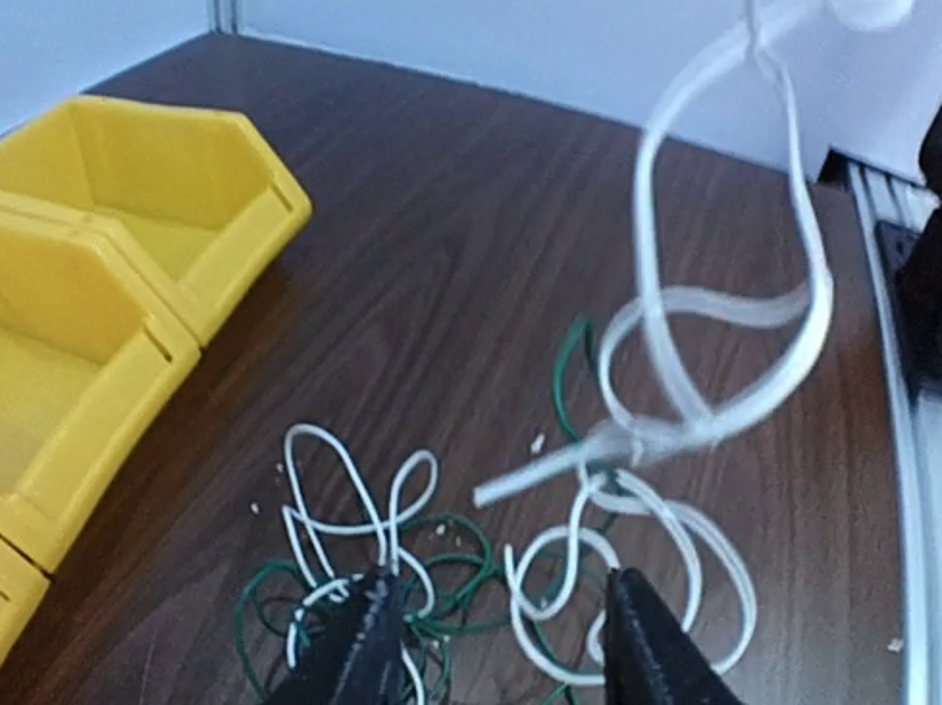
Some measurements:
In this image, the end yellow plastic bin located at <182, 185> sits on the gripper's left.
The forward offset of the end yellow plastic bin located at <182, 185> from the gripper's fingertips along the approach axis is 28 centimeters.
